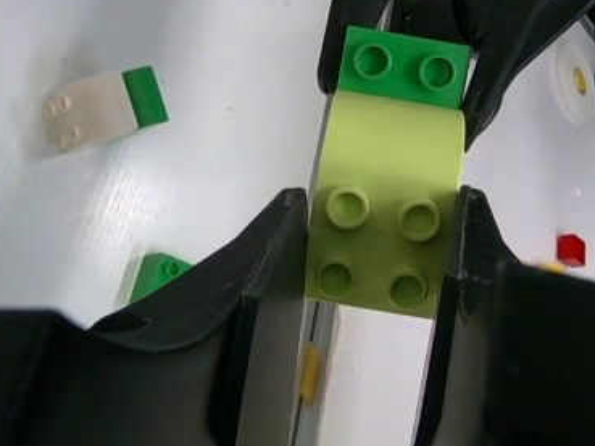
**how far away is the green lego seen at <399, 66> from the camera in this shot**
0.148 m

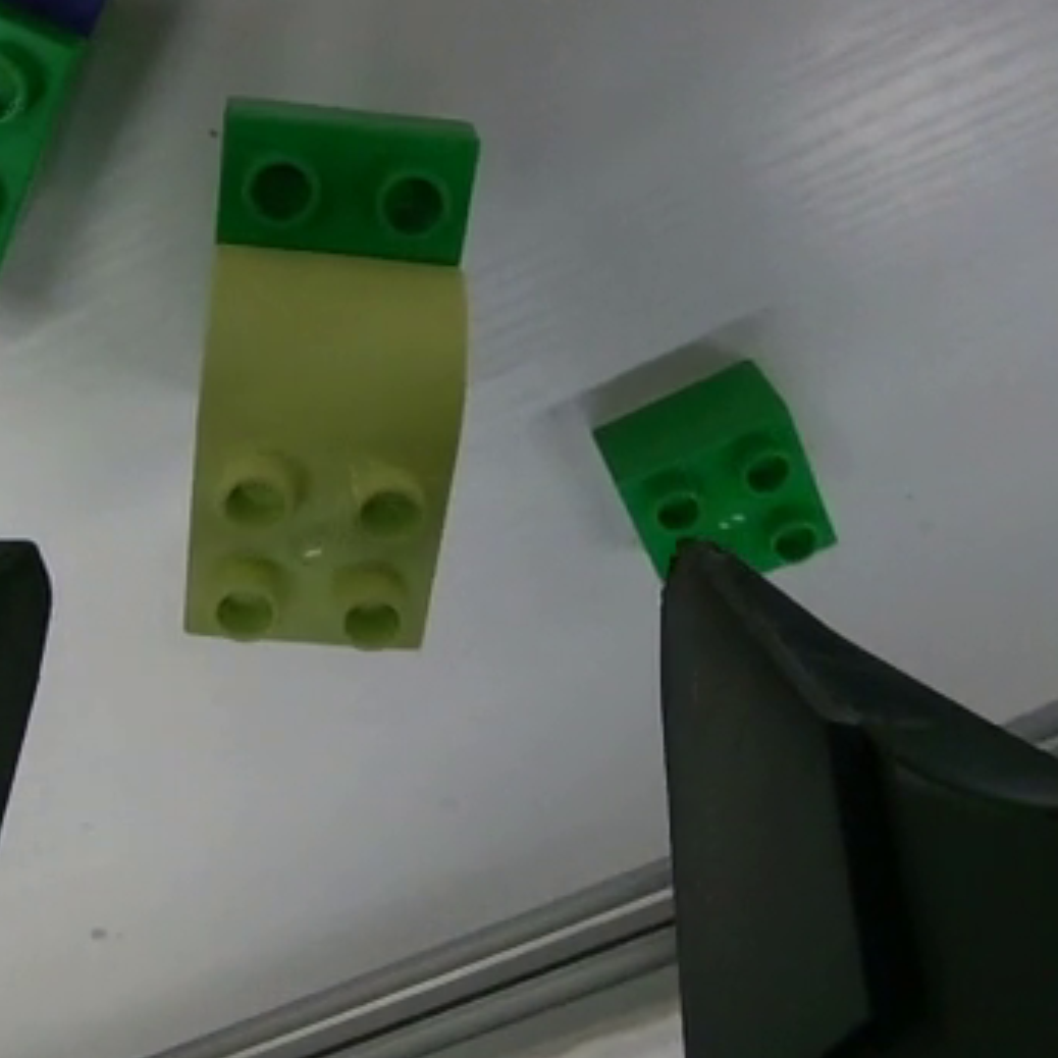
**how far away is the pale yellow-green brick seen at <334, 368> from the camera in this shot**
0.142 m

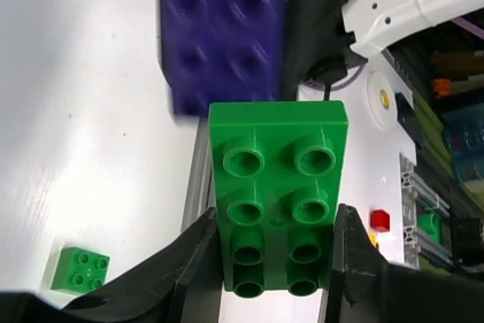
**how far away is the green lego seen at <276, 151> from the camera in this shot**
0.106 m

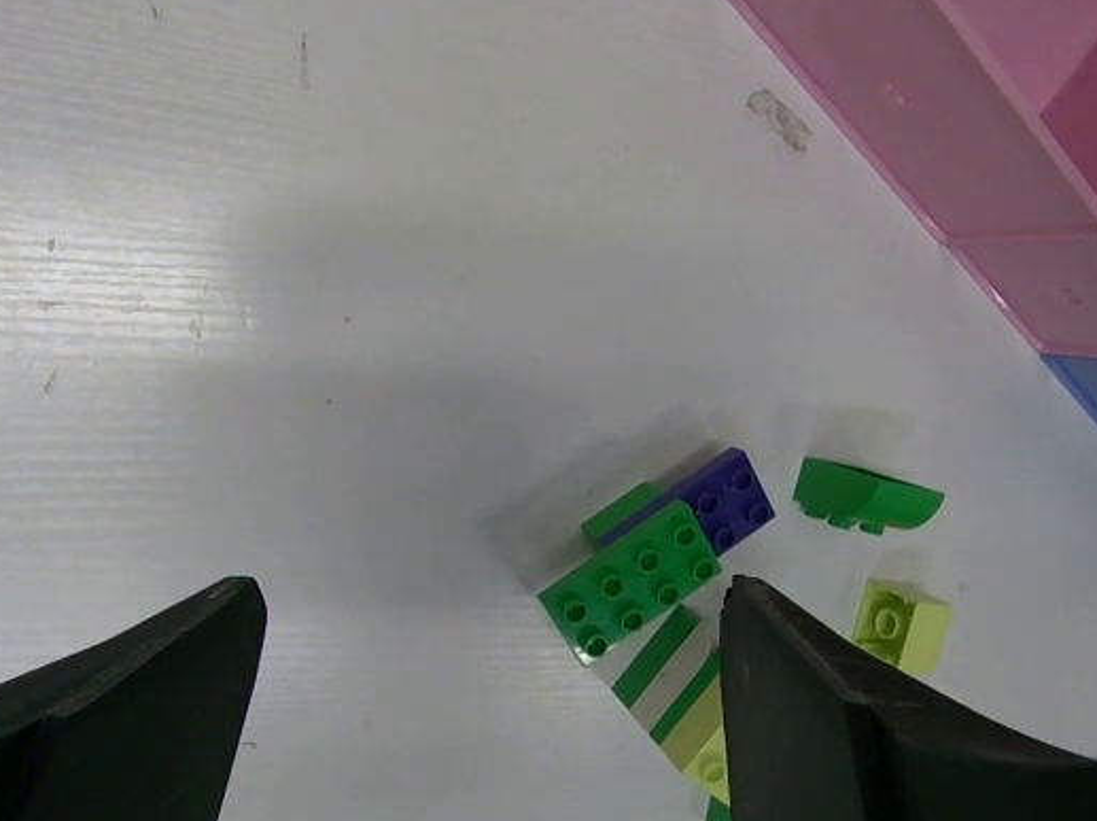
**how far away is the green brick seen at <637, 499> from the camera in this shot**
0.325 m

